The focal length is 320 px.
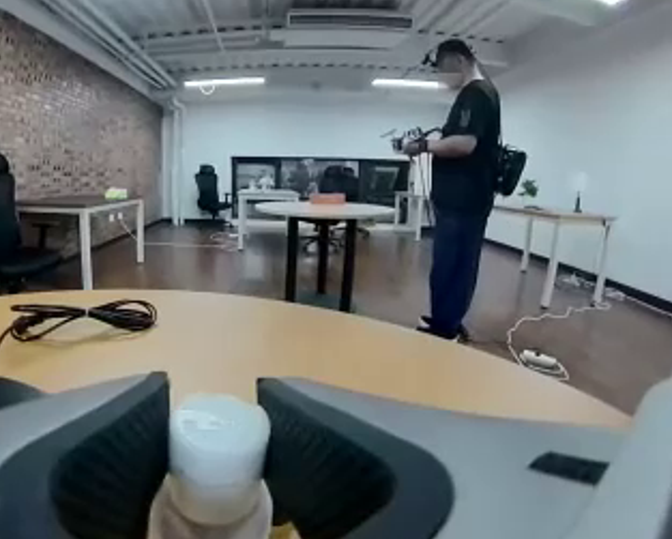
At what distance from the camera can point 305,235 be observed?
4801 mm

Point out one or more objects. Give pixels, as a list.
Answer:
- small white-capped bottle (207, 533)

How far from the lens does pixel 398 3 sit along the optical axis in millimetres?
3151

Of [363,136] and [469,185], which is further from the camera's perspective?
[363,136]

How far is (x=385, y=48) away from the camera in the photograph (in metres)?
3.96

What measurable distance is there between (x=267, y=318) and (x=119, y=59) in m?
4.61

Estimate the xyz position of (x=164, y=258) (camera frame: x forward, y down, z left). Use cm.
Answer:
(332.7, -7.7, 190.9)

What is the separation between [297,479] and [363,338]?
36.8 centimetres

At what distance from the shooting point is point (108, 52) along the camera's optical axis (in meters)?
2.75

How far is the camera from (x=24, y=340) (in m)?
0.27

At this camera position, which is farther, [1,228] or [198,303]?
[1,228]

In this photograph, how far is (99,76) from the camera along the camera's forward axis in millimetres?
2691

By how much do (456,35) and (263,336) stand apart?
5210 millimetres

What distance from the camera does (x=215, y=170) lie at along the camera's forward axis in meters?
5.26

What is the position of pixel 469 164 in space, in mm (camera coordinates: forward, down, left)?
(1634, -491, -682)

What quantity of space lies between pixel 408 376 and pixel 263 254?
3.81 metres

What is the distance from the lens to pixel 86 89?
2.48 meters

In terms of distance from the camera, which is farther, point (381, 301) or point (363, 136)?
point (363, 136)
